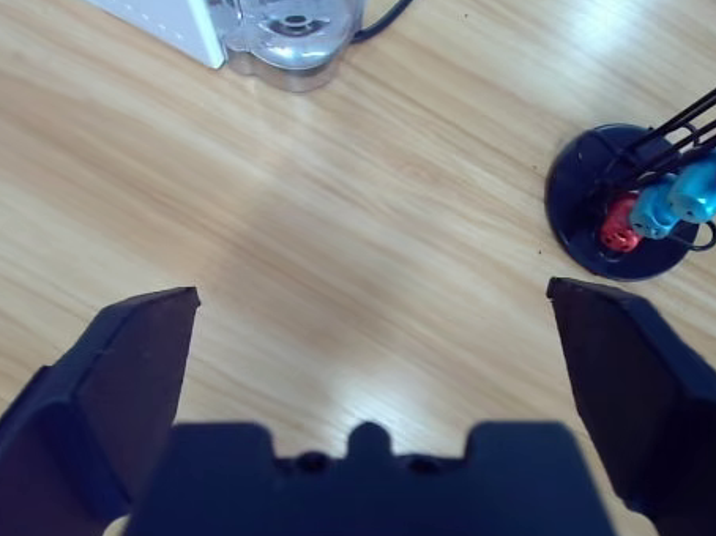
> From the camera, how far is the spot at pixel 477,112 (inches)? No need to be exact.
13 inches
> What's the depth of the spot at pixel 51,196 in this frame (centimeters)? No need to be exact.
30 centimeters
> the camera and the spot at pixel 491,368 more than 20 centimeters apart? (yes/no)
Yes
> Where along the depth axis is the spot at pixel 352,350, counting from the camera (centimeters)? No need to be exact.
30 centimeters
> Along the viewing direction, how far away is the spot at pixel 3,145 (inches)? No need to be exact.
12 inches
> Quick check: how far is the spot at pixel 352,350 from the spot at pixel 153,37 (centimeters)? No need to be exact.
25 centimeters
